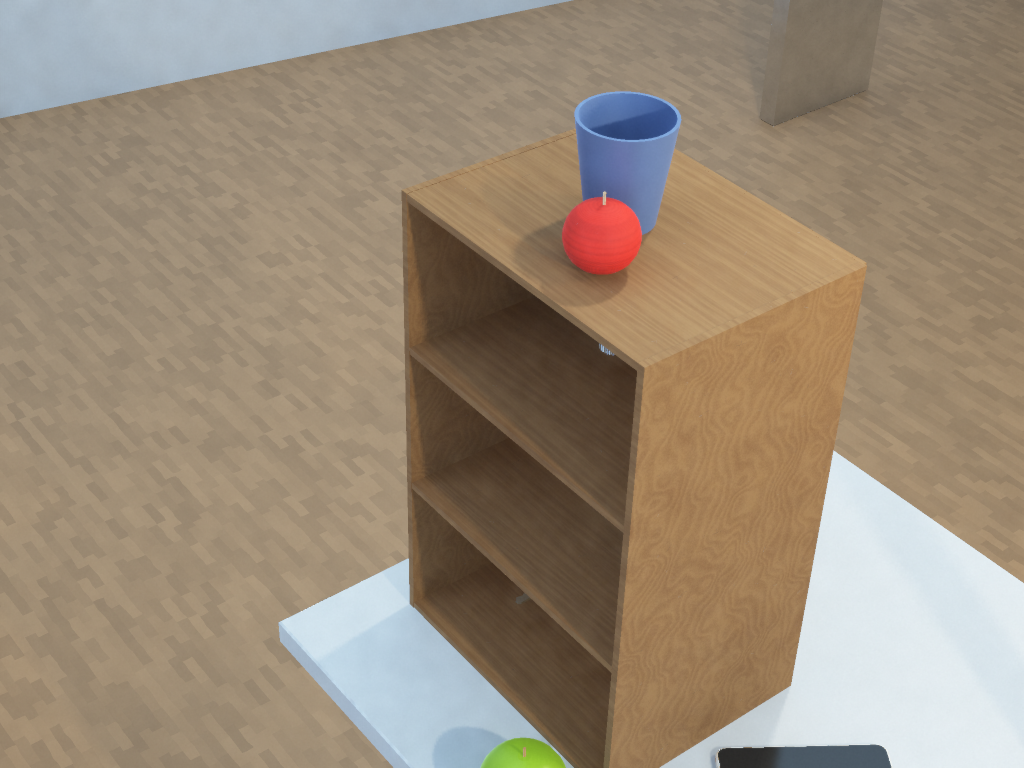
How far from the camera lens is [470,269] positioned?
1450 millimetres

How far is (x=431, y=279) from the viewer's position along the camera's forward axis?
56.15 inches

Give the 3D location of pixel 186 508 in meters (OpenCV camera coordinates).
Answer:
(-0.542, 0.207, 2.752)

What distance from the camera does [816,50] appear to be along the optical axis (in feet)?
12.561

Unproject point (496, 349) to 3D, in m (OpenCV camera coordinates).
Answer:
(-0.014, -0.030, 1.453)

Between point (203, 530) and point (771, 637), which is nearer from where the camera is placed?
point (771, 637)

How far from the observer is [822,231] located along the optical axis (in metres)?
3.504

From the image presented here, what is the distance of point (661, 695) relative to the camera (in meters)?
1.425

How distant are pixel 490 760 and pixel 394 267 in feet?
6.670

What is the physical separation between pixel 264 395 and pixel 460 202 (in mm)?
1712

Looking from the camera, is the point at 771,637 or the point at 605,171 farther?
the point at 771,637

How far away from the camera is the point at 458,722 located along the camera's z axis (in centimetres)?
152.6

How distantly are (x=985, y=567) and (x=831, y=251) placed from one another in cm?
55.6

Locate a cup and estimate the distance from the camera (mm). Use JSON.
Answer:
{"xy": [627, 160], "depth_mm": 1258}

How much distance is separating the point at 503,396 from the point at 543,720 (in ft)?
1.066

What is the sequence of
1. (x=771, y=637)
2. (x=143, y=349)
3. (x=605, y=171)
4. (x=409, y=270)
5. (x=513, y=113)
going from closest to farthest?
(x=605, y=171), (x=409, y=270), (x=771, y=637), (x=143, y=349), (x=513, y=113)

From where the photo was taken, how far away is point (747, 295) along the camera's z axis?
4.101ft

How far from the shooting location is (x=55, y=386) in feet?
9.876
